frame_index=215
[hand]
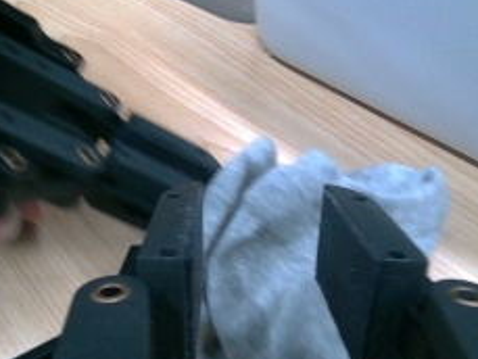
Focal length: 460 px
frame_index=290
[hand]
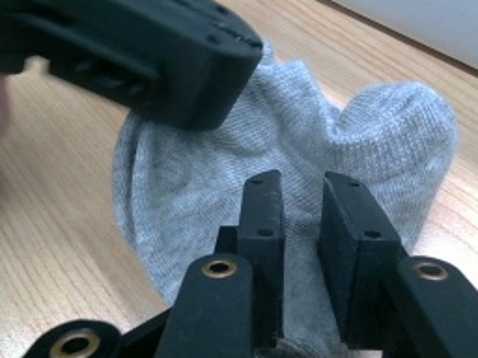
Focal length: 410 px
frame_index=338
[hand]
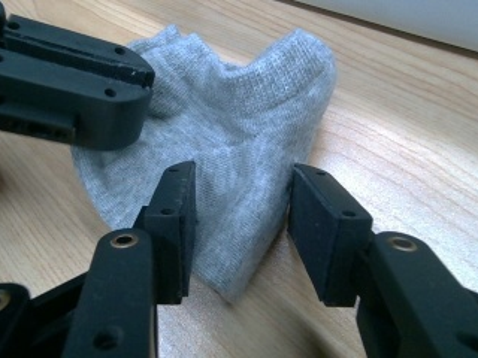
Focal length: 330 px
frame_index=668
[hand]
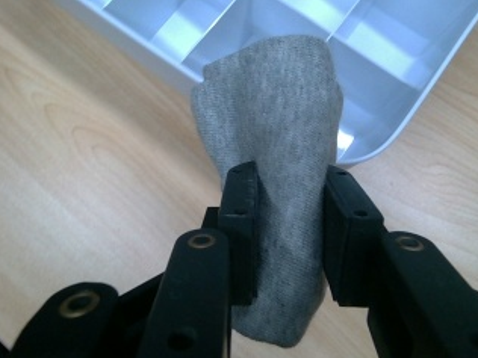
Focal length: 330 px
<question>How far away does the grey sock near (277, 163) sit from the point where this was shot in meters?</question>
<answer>0.087</answer>
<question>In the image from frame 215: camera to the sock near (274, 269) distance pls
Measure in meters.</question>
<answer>0.120</answer>
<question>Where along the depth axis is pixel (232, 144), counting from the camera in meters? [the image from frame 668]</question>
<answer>0.101</answer>
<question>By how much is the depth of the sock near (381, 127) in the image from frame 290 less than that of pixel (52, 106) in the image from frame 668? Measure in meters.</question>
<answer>0.166</answer>
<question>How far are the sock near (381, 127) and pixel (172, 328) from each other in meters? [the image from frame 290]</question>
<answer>0.066</answer>
